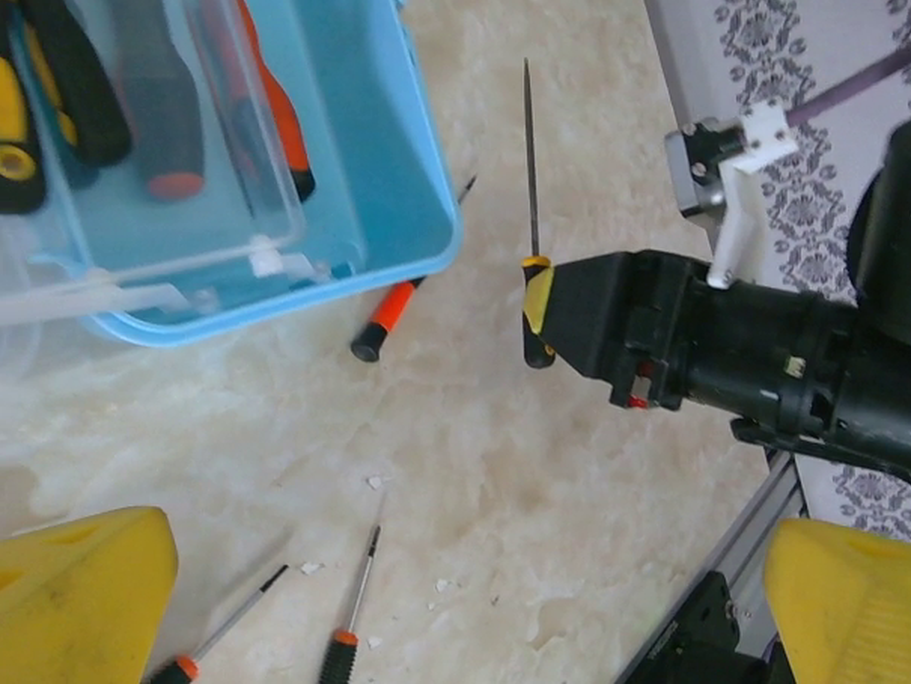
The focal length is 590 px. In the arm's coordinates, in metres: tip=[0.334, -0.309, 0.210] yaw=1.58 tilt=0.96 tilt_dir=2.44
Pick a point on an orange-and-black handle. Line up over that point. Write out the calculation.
Orange-and-black handle: pixel (155, 82)
Spot straight below the gripper: (135, 490)
Offset right in the picture ≈ -0.018 m, after correcting for the viewing angle (in raw pixels, the point is right of the landing spot)
Offset up in the picture ≈ 0.161 m
Picture right, in the arm's axes = (cos(yaw), sin(yaw)) = (cos(1.58), sin(1.58)) = (-0.009, 1.000)
Picture up, in the arm's axes = (-sin(yaw), cos(yaw)) = (-1.000, -0.009)
Move = offset right · picture right + offset up · picture up = -0.018 · (-0.009, 1.000) + 0.161 · (-1.000, -0.009) = (-0.161, -0.019) m
Target = tip + move = (0.334, -0.309) + (-0.161, -0.019) = (0.173, -0.328) m
Length of the move = √((-0.161)² + (-0.019)²) = 0.162 m
Lined up before moving (within 0.02 m)? 0.162 ≥ 0.02, so no
